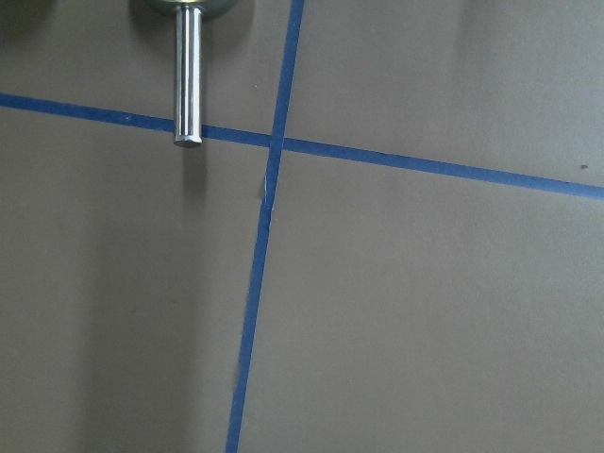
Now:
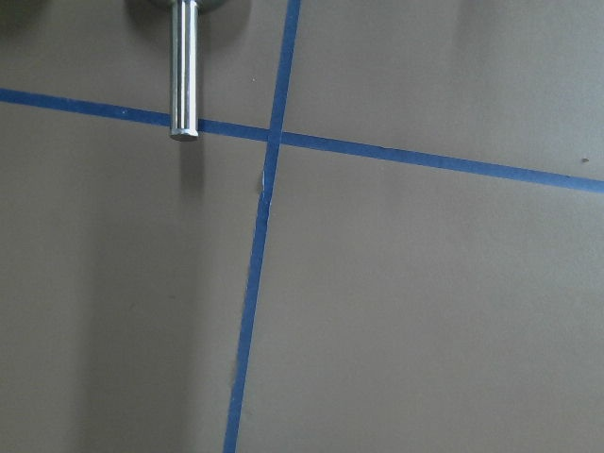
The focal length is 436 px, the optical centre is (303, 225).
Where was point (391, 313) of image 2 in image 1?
[391, 318]
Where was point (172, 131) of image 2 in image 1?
[175, 138]
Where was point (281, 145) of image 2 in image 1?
[283, 151]
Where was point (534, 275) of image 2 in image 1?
[534, 280]
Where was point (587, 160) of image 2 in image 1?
[586, 167]
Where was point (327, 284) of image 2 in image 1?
[329, 289]
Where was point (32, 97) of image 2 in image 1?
[37, 103]
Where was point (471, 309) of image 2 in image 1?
[471, 314]
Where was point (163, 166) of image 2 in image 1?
[166, 171]
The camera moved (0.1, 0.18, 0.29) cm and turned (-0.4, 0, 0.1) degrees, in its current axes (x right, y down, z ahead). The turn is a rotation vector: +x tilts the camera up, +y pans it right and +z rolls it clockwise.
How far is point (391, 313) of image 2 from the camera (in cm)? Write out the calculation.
Match in image 1: (391, 318)
Lens distortion: small
Without the rotation = (391, 318) rotated by (0.4, 0, -0.1) degrees = (391, 315)
Shift in y = 315 - 313 = 2 px, too small to triangulate
Depth ≈ 35.9 cm
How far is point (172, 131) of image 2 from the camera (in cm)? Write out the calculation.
Match in image 1: (175, 138)
Lens distortion: small
Without the rotation = (175, 138) rotated by (0.4, 0, -0.1) degrees = (175, 135)
Shift in y = 135 - 131 = 4 px, too small to triangulate
Depth ≈ 28.5 cm
